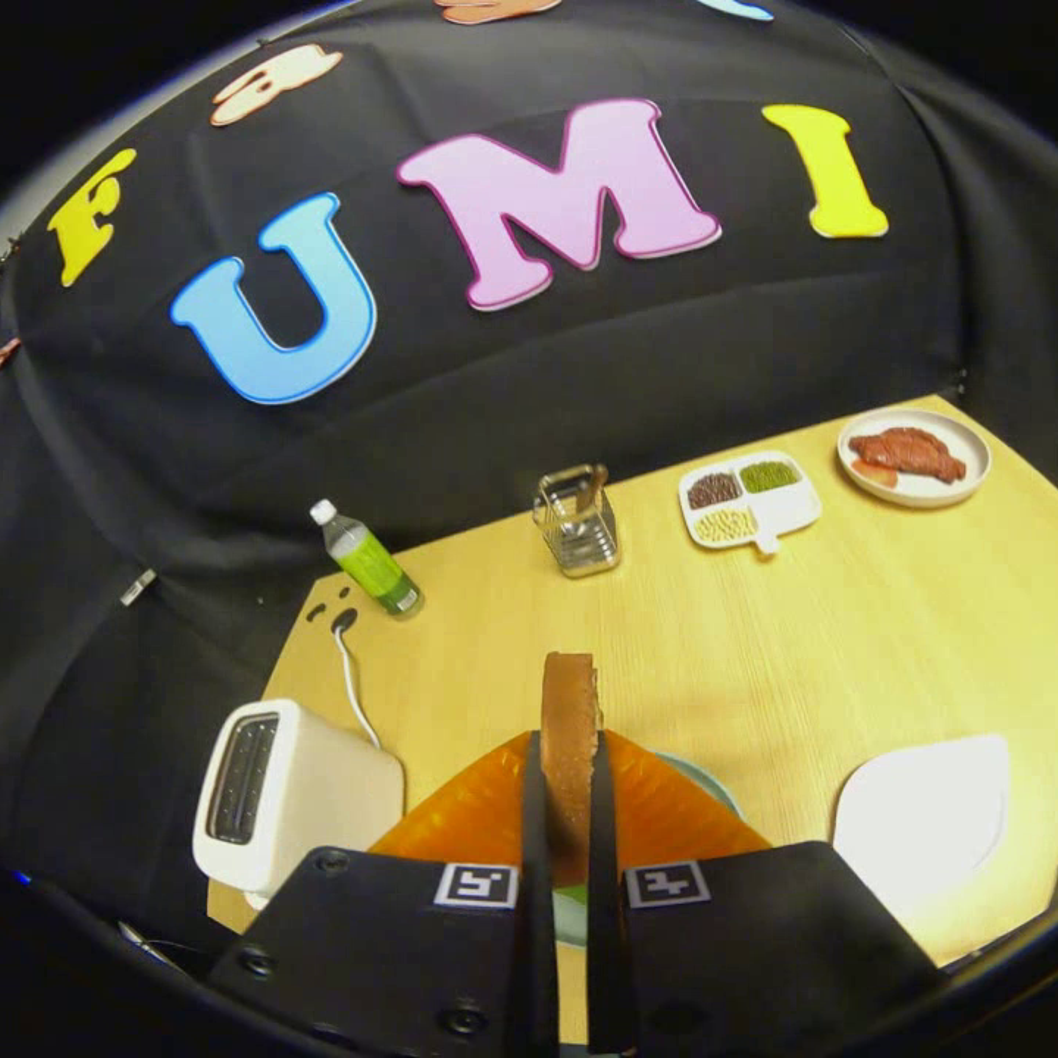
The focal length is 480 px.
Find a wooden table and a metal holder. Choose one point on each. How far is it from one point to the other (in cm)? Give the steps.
Wooden table: pixel (945, 645), depth ≈ 31.1 cm
Metal holder: pixel (578, 522), depth ≈ 52.6 cm
Difference in the image plane ≈ 33.5 cm
Depth difference = 52.6 - 31.1 = 21.5 cm
Distance = sqrt(difference in the image plane^2 + depth difference^2) = sqrt(33.5^2 + 21.5^2) = 39.8 cm
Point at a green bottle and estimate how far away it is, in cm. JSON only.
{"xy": [371, 562], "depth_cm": 57.4}
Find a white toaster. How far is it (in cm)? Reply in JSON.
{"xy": [275, 794], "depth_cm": 24.7}
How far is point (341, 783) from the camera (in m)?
0.313
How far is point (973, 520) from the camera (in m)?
0.381
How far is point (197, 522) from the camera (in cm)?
72.3
